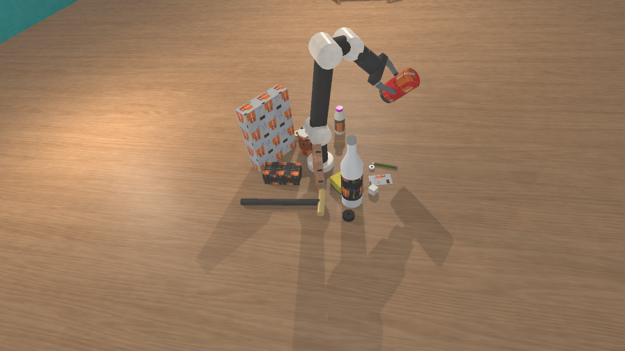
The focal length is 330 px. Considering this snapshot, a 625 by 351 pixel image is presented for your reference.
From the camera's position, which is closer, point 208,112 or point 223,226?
point 223,226

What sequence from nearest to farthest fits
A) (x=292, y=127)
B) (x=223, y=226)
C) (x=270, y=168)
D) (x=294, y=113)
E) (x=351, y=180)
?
(x=351, y=180) < (x=223, y=226) < (x=270, y=168) < (x=292, y=127) < (x=294, y=113)

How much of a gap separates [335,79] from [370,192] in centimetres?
85.0

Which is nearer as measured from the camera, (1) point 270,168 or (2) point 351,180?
(2) point 351,180

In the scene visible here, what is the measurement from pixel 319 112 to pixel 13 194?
54.08 inches

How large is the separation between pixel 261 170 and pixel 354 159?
18.53 inches

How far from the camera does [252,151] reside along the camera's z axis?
4.342 feet

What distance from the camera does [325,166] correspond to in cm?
133.2

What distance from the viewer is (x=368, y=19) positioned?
2384mm

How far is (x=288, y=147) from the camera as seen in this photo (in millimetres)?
1450

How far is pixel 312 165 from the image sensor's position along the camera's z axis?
1342mm

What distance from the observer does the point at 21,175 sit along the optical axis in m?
1.516

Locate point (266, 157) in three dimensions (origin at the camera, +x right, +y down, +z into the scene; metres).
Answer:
(-0.189, -0.076, 1.371)

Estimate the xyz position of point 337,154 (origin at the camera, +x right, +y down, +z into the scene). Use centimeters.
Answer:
(10.9, -8.8, 142.3)

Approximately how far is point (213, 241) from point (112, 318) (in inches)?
14.37

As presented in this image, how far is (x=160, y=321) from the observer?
988mm

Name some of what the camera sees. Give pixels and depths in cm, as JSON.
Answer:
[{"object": "jar", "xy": [401, 85], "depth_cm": 118.0}, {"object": "box", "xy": [282, 173], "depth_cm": 129.5}, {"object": "gear", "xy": [348, 215], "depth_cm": 117.2}, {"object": "bottle", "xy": [340, 120], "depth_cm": 145.9}]

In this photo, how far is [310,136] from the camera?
1.217 meters
